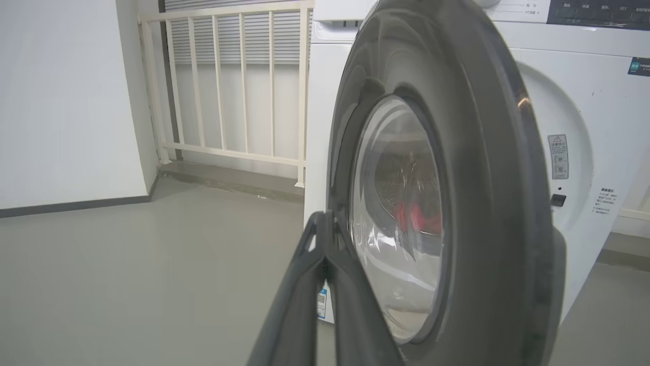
additional distance point (192, 91) beyond point (278, 231):
0.35 metres
dist point (147, 258) to point (100, 295):
0.20 metres
nearer the camera, point (222, 71) or point (100, 295):
Point (100, 295)
